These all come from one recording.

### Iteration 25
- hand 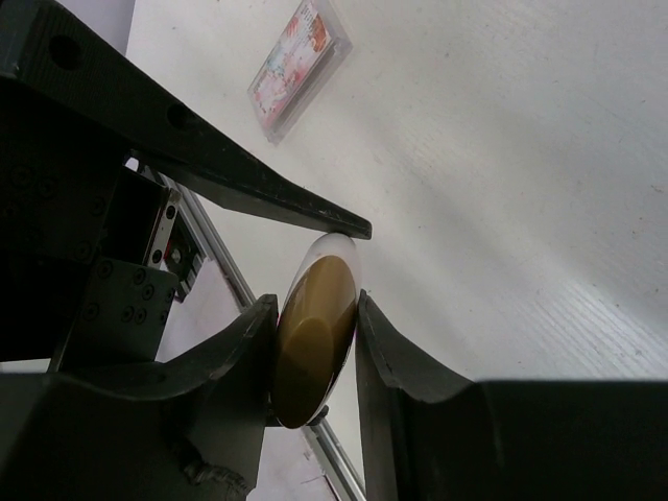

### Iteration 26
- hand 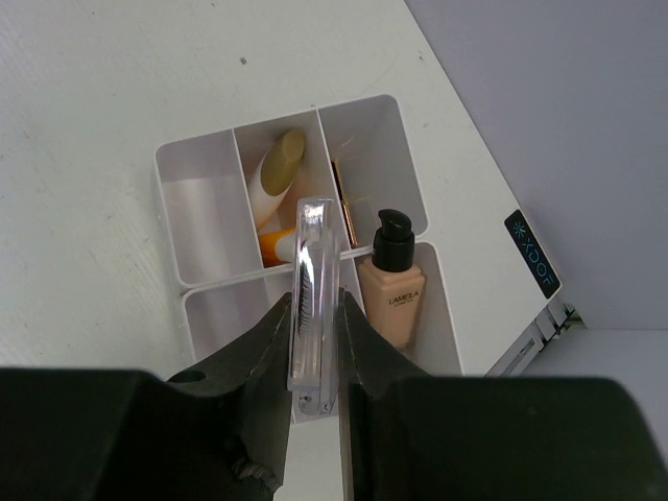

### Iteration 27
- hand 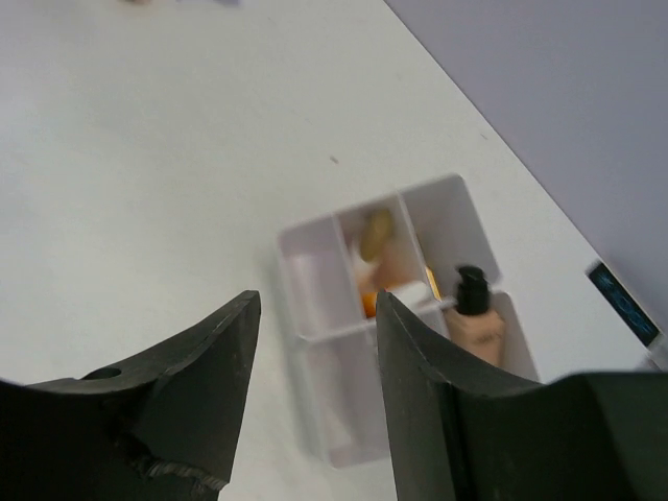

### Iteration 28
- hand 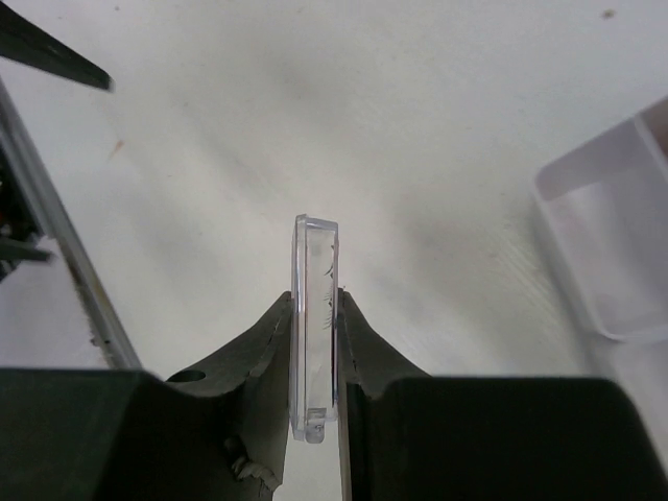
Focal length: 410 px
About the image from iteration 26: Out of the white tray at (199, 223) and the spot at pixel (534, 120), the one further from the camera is the spot at pixel (534, 120).
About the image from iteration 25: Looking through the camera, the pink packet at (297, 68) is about 33.9 cm away.
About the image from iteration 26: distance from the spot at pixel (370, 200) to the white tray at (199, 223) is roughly 13.6 cm
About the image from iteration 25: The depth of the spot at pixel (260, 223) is 42.2 cm.
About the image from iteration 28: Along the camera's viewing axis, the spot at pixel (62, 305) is 46.8 cm out.
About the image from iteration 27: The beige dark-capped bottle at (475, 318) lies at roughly 27.6 cm from the camera.
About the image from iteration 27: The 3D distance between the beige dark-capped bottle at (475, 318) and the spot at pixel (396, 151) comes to 26.8 cm.
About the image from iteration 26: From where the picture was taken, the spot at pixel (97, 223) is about 29.8 cm away.
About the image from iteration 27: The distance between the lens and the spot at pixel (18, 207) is 36.9 cm.
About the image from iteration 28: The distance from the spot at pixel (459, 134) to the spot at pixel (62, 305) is 46.5 cm.
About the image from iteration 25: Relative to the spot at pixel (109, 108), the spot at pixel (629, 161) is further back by 8.7 cm.
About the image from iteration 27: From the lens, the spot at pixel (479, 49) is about 49.3 cm away.
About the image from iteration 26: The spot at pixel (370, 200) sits 30.8 cm from the camera.
